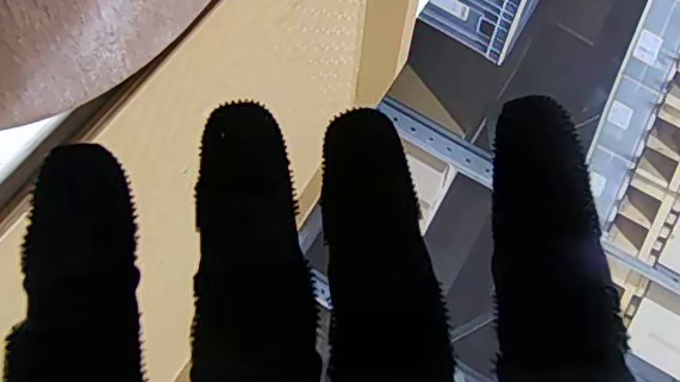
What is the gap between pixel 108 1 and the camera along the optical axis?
163 mm

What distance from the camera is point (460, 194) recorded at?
2.107 feet

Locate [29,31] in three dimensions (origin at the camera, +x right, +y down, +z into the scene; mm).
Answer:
(-72, -37, 143)

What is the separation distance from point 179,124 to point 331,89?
0.587 feet

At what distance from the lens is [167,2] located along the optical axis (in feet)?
0.613

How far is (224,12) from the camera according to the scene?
0.243m

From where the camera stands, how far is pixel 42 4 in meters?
0.142

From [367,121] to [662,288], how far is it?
57.3cm

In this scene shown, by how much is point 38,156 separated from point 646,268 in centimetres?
55.8

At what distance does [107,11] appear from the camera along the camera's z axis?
16.5cm

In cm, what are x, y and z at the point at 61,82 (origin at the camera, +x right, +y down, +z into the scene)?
(-7.2, -2.8, 16.2)

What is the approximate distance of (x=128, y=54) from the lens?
18.1 centimetres

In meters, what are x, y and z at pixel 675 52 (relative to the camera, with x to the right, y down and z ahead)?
(0.307, -0.128, 0.612)

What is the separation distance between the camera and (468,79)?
64.7cm

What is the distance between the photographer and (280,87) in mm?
338

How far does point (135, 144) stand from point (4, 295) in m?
0.071
